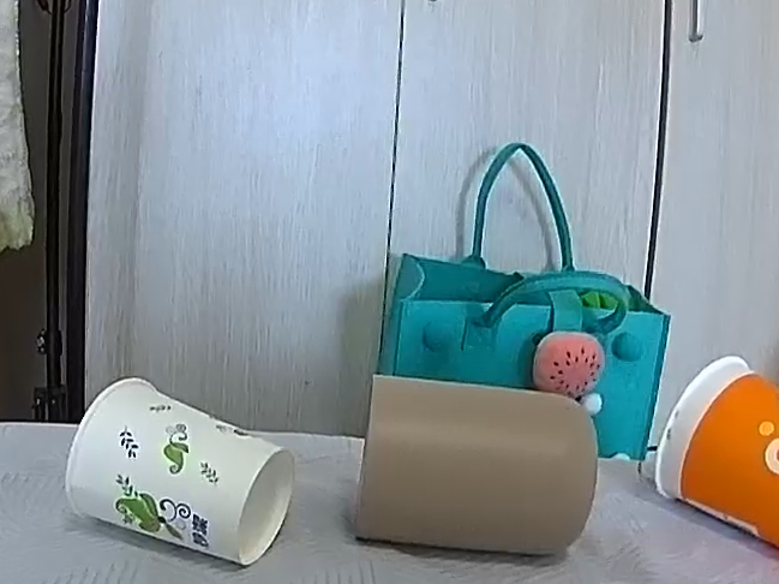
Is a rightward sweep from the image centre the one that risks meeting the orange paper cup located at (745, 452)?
yes
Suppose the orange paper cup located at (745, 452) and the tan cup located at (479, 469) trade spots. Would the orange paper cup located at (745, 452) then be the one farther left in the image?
yes
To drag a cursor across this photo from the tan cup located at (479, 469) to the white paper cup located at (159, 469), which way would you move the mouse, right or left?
left
